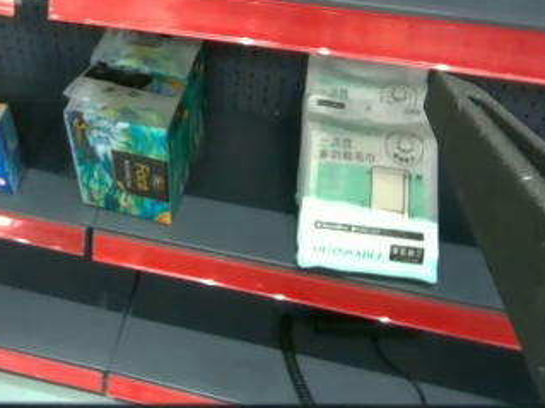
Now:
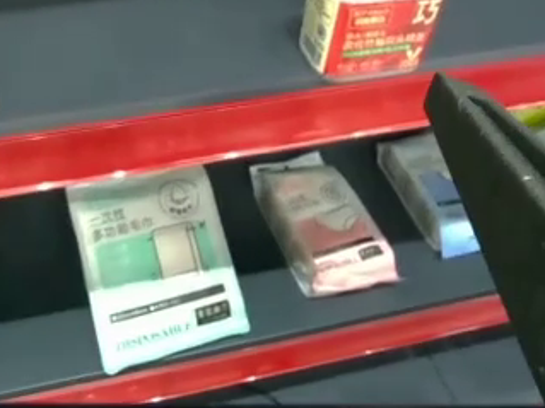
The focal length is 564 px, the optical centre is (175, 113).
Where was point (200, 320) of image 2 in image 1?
[393, 255]
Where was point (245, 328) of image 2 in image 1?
[431, 279]
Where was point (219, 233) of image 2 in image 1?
[433, 189]
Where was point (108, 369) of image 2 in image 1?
[300, 262]
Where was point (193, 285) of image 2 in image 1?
[396, 225]
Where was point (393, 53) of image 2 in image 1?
out of view
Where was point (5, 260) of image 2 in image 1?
[233, 156]
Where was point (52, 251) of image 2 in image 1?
[272, 163]
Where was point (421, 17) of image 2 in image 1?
out of view
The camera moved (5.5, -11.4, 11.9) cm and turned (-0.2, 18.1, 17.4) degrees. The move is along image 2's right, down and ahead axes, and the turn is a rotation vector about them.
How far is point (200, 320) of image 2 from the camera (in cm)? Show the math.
In image 1: (393, 255)
Lens distortion: small
With the camera's turn undone = (393, 255) rotated by (0.2, -18.1, -17.4) degrees = (236, 202)
Shift in y = 202 - 320 = -118 px
Pixels from centre = 202 - 113 = 89 px
Depth = (focal length × move down - pixels from centre × move ahead) / shift = (564 × (-11.4) - 89 × 11.9) / (-118) = (-6429.6 - 1059.1) / (-118) = -7488.7 / (-118) = 63.5 cm
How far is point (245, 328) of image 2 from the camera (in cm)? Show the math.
In image 1: (431, 279)
Lens distortion: small
With the camera's turn undone = (431, 279) rotated by (0.2, -18.1, -17.4) degrees = (273, 211)
Shift in y = 211 - 328 = -117 px
Pixels from centre = 211 - 113 = 98 px
Depth = (focal length × move down - pixels from centre × move ahead) / shift = (564 × (-11.4) - 98 × 11.9) / (-117) = (-6429.6 - 1166.2) / (-117) = -7595.8 / (-117) = 64.9 cm
